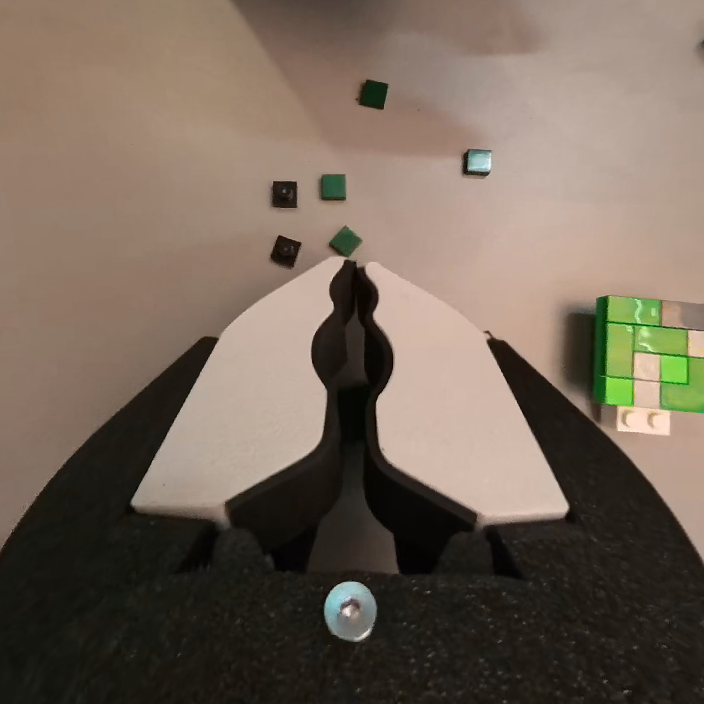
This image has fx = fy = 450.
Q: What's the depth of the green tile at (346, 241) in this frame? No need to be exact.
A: Approx. 144 mm
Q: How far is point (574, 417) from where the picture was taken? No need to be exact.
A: Approx. 79 mm
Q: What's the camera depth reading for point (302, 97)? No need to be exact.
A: Approx. 145 mm
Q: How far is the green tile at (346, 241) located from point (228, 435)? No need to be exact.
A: Approx. 86 mm
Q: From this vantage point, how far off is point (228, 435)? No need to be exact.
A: Approx. 76 mm
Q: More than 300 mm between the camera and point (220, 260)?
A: Nope
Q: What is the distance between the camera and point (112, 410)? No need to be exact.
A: Approx. 149 mm
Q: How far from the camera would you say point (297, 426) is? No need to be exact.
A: Approx. 78 mm
